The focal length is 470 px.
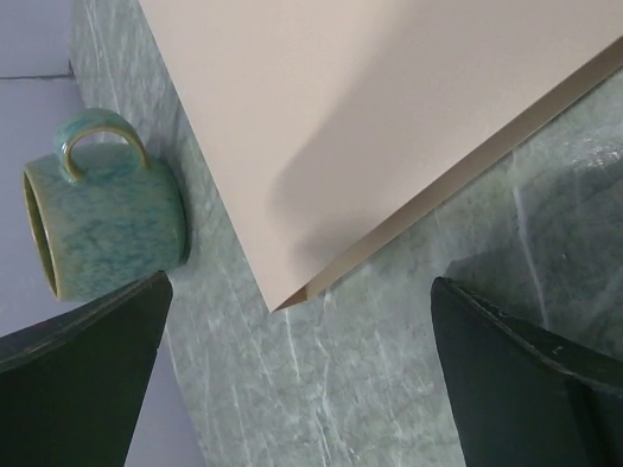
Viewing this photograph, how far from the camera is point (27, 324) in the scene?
427 millimetres

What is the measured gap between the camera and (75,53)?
476mm

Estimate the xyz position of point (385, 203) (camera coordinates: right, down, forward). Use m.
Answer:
(0.022, -0.009, 0.137)

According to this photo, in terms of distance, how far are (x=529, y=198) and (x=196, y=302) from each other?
0.271 meters

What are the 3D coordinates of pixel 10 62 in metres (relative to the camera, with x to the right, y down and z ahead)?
(-0.327, -0.186, 0.500)

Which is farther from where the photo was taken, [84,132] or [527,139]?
[84,132]

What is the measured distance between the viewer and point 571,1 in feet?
0.291

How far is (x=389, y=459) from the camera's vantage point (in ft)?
0.640

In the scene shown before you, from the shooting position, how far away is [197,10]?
0.198m

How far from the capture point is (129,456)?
41.9 cm

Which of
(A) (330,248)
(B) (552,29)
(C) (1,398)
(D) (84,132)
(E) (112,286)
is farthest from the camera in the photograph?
(E) (112,286)

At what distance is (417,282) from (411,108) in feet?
0.209

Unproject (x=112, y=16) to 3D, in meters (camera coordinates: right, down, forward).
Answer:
(-0.155, -0.170, 0.359)

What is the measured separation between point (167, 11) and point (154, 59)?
96mm

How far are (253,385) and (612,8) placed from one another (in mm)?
266

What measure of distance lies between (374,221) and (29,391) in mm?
97

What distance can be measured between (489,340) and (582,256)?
37mm

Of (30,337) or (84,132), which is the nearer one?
(30,337)

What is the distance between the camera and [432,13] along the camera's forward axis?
0.367ft

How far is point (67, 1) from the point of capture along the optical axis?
1.523 ft

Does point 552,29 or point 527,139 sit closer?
point 552,29

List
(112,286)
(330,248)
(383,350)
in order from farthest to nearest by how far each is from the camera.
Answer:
(112,286), (383,350), (330,248)

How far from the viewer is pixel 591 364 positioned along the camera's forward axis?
0.257ft
